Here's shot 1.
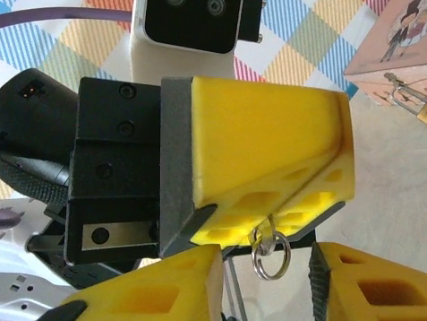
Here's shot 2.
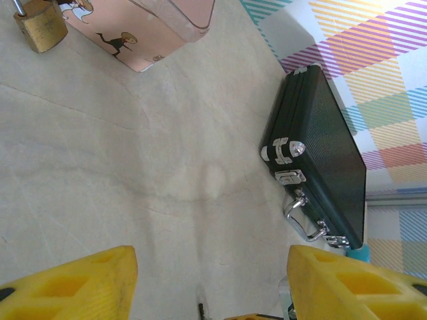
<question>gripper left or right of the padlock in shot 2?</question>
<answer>right</answer>
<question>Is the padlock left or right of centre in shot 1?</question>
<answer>right</answer>
